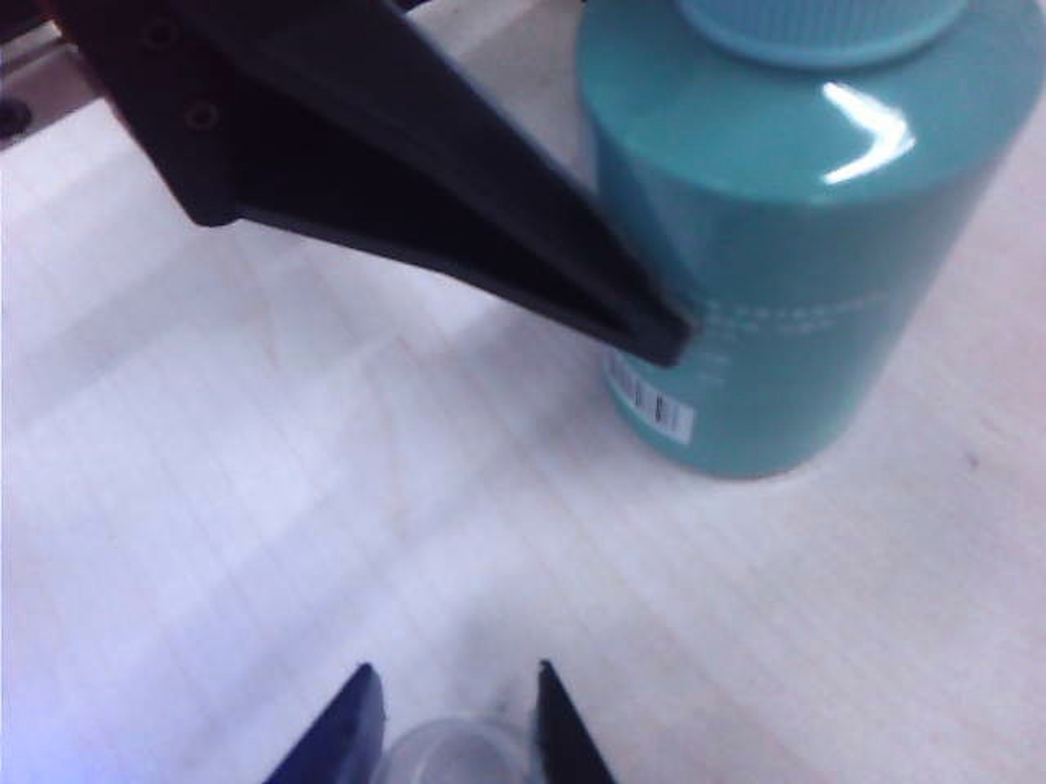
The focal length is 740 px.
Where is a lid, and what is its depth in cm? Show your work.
Position in the image: (801, 33)
Edges: (703, 34), (938, 34)
Size in the image = 938 - 703 = 235 px
Physical size ≈ 2.1 cm
Distance from the camera = focal length * physical size / size in the image = 740 * 2.1 / 235 = 6.6 cm
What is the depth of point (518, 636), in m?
0.123
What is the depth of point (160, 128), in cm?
10.7
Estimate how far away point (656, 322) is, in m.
0.099
